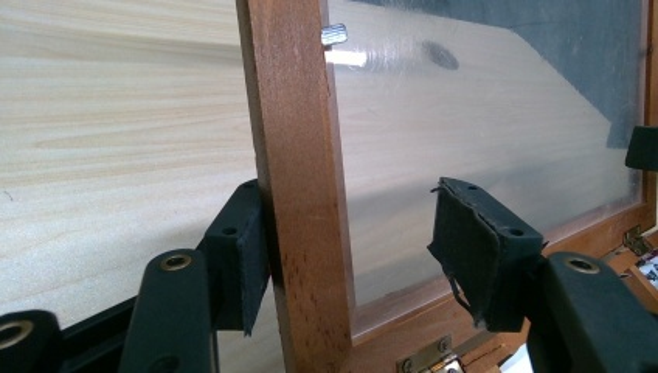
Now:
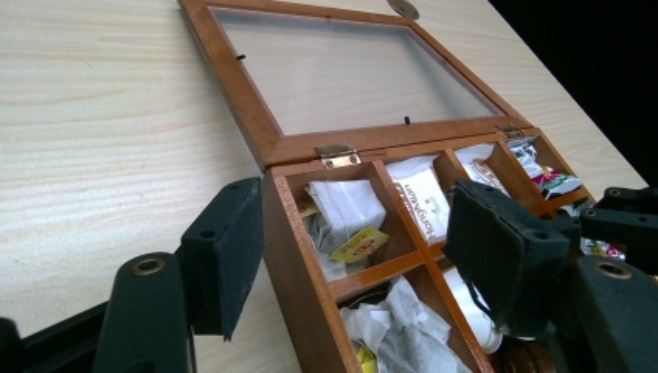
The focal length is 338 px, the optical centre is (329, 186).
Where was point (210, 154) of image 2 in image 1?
hidden
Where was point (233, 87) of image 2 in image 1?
hidden
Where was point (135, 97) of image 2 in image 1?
[82, 242]
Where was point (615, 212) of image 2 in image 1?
moved
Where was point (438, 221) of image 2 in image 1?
out of view
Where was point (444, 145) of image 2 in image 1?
hidden
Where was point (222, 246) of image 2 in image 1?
on the gripper
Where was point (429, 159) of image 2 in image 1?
hidden
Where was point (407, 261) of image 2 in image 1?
out of view
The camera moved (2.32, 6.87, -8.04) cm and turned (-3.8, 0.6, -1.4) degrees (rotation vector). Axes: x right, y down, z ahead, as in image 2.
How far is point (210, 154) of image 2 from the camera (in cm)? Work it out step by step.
In image 1: hidden, so can't triangulate
Depth: about 21.5 cm
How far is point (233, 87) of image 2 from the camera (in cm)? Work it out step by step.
In image 1: hidden, so can't triangulate
Depth: about 20.3 cm
